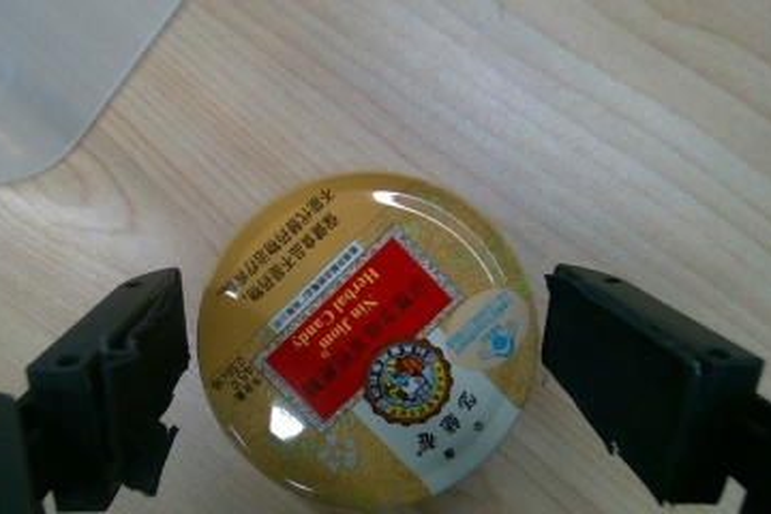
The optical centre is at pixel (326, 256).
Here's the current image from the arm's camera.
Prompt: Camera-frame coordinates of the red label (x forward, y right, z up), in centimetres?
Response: (9.3, 1.2, -0.9)

